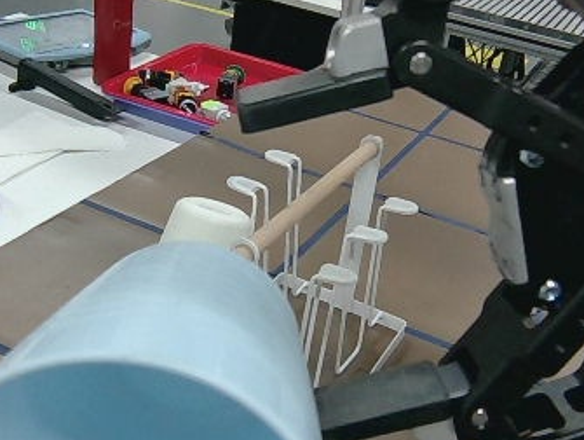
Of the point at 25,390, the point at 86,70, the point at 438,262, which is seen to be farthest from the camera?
the point at 86,70

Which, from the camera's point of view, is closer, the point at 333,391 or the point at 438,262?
the point at 333,391

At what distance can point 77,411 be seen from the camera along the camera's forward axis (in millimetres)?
186

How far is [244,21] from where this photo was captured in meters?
2.14

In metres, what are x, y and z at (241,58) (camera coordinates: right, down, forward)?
(-0.092, -0.293, 1.458)

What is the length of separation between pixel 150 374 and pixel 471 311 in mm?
635

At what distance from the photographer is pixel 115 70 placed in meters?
1.33

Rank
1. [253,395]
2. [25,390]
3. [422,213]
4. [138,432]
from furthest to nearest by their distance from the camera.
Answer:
[422,213] → [138,432] → [25,390] → [253,395]

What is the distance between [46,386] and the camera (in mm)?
181

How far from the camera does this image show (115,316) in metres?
0.15

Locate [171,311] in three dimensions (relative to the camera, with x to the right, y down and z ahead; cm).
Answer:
(-2.3, 1.8, 15.5)

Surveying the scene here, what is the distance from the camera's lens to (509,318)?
8.71 inches

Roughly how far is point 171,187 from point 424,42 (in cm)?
75.8

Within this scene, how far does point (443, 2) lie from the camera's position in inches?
7.19

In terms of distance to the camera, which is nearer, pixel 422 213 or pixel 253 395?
pixel 253 395

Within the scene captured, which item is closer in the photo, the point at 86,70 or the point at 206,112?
the point at 206,112

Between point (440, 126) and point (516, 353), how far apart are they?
101.9 centimetres

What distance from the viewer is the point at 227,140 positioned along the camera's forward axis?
3.470ft

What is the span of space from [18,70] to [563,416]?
4.038 ft

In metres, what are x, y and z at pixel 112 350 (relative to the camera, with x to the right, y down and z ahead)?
(-0.030, 0.022, 0.136)

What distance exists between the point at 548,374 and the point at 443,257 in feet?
2.21

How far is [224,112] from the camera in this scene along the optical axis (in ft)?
4.11

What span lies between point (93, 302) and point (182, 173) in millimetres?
801
